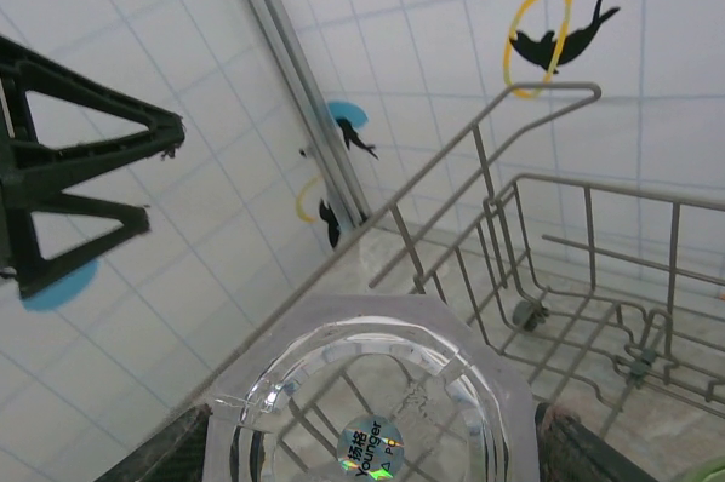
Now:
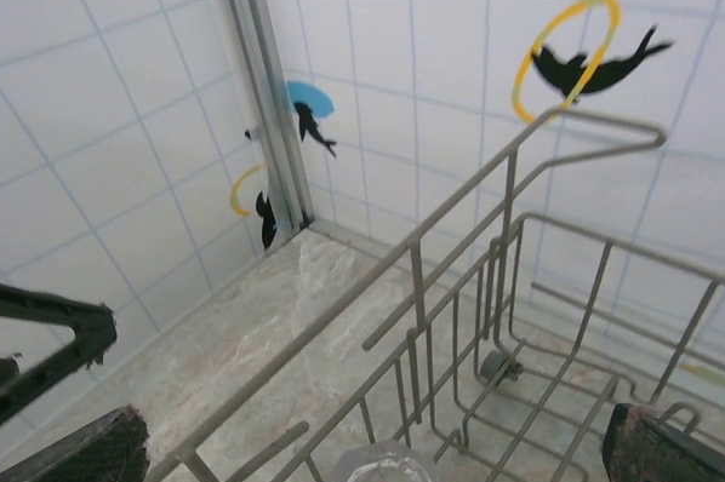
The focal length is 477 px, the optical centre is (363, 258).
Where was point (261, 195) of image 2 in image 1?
[322, 202]
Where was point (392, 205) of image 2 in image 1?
[431, 191]
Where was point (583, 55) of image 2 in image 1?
[551, 32]
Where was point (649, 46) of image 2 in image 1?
[601, 14]
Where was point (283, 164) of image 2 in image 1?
[335, 172]
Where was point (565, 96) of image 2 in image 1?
[546, 69]
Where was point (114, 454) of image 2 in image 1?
on the gripper
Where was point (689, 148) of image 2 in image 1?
[660, 92]
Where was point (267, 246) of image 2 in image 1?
[334, 245]
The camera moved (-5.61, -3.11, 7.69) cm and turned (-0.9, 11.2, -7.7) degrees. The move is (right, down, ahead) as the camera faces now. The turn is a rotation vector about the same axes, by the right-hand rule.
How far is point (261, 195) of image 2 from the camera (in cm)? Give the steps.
Match in image 1: (322, 202)
Lens distortion: small
With the camera's turn undone = (322, 202) rotated by (0.9, -11.2, 7.7) degrees = (234, 181)
Shift in x = 234 - 261 = -27 px
Pixels from centre = 234 - 363 = -129 px
Depth = (focal length * move right - pixels from centre * move ahead) / shift = (477 * (-5.61) - (-129) * 7.69) / (-27) = (-2675.97 - (-992.01)) / (-27) = -1683.96 / (-27) = 62.4 cm
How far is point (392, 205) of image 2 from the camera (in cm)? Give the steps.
Match in image 1: (431, 191)
Lens distortion: small
With the camera's turn undone = (431, 191) rotated by (0.9, -11.2, 7.7) degrees = (346, 187)
Shift in x = 346 - 392 = -46 px
Pixels from centre = 346 - 363 = -17 px
Depth = (focal length * move right - pixels from centre * move ahead) / shift = (477 * (-5.61) - (-17) * 7.69) / (-46) = (-2675.97 - (-130.73)) / (-46) = -2545.24 / (-46) = 55.3 cm
